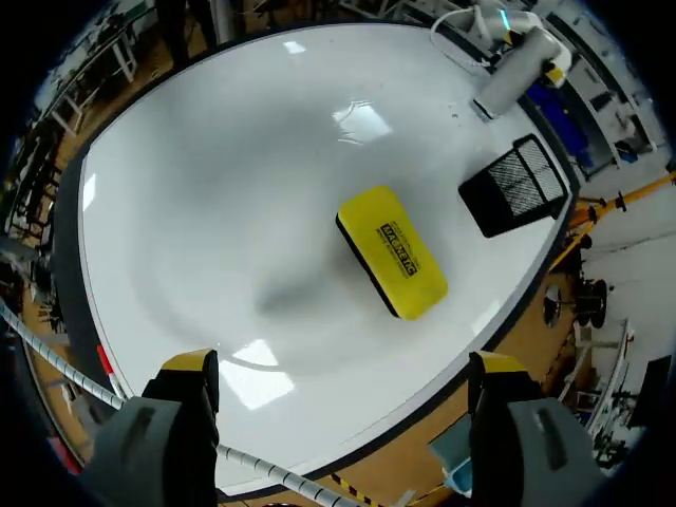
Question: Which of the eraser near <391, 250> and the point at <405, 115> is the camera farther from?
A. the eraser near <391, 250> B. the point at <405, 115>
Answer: B

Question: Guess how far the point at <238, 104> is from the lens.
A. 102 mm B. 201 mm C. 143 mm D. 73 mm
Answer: B

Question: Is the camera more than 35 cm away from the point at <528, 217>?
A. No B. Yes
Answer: A

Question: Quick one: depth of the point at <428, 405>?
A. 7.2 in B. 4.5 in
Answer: A

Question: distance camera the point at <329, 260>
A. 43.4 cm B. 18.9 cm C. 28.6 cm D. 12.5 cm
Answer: B

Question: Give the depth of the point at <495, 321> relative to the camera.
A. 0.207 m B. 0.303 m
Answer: A

